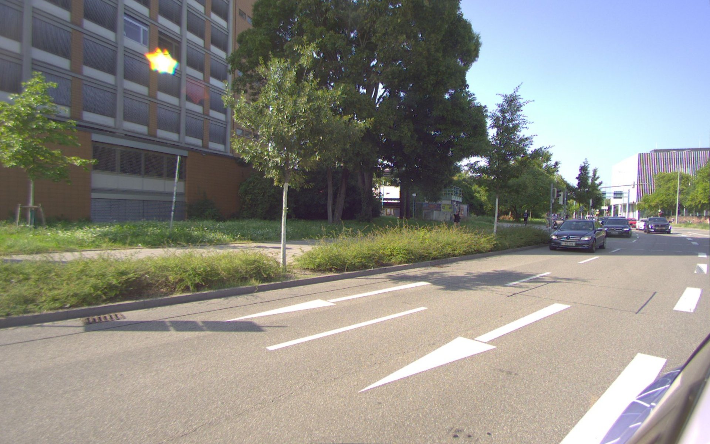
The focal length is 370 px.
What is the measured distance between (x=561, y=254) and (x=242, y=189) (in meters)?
21.5

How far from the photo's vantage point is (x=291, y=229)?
17.9 m

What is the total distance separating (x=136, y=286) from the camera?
6499mm

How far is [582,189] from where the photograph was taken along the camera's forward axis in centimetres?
2949

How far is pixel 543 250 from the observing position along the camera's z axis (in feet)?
51.7

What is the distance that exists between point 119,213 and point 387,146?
15.5 meters

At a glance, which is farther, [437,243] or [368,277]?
[437,243]

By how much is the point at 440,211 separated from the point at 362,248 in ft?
83.2

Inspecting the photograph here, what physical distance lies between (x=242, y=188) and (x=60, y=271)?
22.1 m

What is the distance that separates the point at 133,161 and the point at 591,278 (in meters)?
25.7

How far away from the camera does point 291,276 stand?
324 inches

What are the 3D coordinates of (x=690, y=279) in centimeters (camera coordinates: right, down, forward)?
(818, 144, 883)

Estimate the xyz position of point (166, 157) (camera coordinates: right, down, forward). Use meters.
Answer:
(-11.64, -3.69, 23.27)

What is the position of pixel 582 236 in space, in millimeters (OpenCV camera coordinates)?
(10103, 793, 15929)

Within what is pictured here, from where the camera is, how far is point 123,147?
20.6 metres

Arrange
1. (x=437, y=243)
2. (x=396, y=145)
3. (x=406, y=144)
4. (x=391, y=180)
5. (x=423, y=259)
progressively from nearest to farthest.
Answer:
1. (x=423, y=259)
2. (x=437, y=243)
3. (x=406, y=144)
4. (x=396, y=145)
5. (x=391, y=180)

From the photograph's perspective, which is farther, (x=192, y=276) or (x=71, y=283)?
(x=192, y=276)

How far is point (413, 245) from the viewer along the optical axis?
1122 cm

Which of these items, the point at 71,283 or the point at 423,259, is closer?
the point at 71,283

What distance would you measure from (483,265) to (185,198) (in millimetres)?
19935

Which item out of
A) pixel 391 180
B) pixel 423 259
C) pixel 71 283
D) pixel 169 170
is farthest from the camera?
pixel 391 180

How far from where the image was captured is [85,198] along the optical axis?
18.8 meters

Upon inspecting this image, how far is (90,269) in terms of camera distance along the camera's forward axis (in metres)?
6.14
